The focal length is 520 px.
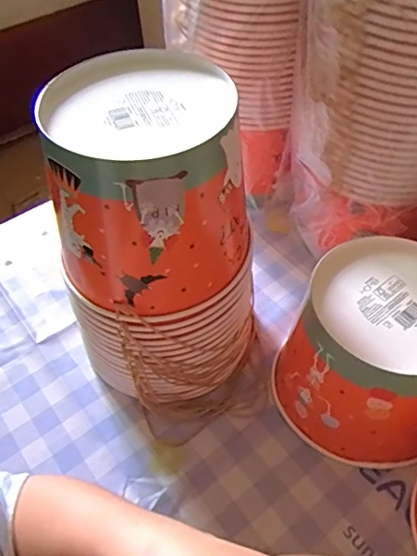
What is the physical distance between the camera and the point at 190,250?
1.166ft

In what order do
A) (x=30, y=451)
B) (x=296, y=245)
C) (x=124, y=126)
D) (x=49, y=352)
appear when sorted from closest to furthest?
(x=124, y=126), (x=30, y=451), (x=49, y=352), (x=296, y=245)

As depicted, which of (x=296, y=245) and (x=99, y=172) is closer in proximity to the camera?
(x=99, y=172)

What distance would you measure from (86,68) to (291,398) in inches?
12.43

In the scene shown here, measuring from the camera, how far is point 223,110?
0.330m

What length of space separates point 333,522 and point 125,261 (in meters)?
0.272

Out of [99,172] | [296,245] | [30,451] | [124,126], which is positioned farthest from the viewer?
[296,245]

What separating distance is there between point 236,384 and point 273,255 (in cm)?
17.9

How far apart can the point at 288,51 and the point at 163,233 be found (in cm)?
25.1

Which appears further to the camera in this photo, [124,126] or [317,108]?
[317,108]

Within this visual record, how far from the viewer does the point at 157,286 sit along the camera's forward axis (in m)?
0.369

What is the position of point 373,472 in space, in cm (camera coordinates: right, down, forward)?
(14.1, 16.6, 45.5)

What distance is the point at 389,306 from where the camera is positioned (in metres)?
0.409

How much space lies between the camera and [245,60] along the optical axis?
0.488 metres

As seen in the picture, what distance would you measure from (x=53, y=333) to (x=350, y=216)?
323 millimetres

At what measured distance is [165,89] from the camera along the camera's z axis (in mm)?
365

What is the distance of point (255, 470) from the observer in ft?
1.493

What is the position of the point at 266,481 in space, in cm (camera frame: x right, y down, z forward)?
(4.9, 17.2, 45.0)

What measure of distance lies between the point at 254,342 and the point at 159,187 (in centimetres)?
26.3

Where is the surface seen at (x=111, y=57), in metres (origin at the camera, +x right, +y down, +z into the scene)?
(-0.070, -0.159, 0.370)

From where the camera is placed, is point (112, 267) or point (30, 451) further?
point (30, 451)

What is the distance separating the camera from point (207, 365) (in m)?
0.463

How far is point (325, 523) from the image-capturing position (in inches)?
16.96
